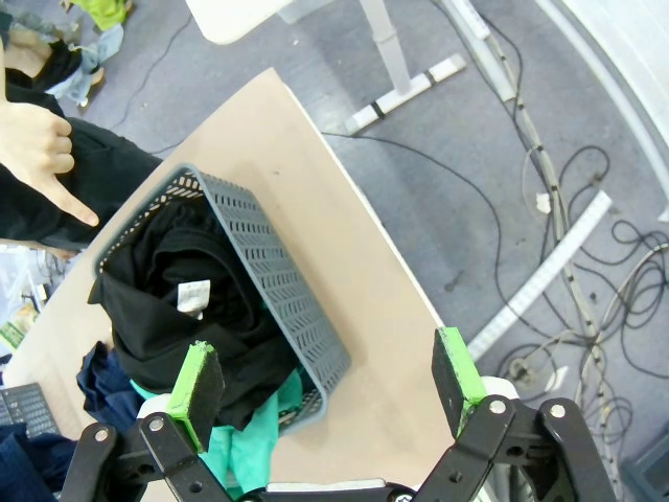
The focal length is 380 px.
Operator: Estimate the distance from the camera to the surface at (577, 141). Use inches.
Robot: About 43.3 inches
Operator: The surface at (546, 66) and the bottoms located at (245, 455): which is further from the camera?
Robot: The surface at (546, 66)
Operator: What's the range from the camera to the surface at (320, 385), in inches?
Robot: About 13.3 inches
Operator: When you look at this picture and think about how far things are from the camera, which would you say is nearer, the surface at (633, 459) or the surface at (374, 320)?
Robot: The surface at (374, 320)
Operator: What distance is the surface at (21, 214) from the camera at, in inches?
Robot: About 22.1 inches
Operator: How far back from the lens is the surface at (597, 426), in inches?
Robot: About 42.7 inches
